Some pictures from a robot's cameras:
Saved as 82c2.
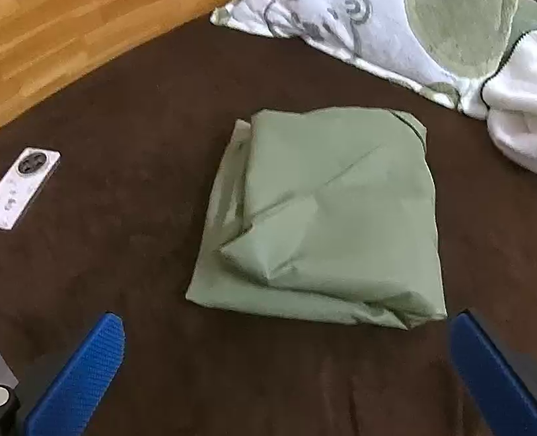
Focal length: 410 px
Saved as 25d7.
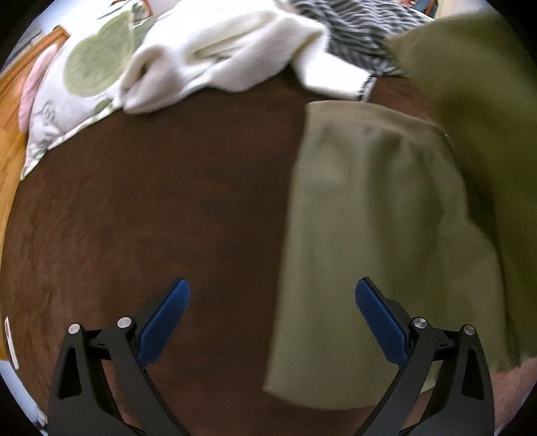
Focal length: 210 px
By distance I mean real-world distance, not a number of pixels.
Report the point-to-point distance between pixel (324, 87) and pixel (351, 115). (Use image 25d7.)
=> Approx. 6.9 cm.
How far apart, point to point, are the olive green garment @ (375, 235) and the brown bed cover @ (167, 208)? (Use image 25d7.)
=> Approx. 22.2 cm.
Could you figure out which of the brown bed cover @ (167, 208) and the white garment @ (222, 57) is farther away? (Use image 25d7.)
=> The white garment.
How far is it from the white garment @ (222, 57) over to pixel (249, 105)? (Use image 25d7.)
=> Approx. 16.4 cm.
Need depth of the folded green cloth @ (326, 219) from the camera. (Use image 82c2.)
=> Approx. 45.1 cm.
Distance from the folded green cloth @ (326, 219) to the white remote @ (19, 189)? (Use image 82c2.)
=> Approx. 44.9 cm.
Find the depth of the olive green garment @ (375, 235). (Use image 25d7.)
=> Approx. 17.8 cm.
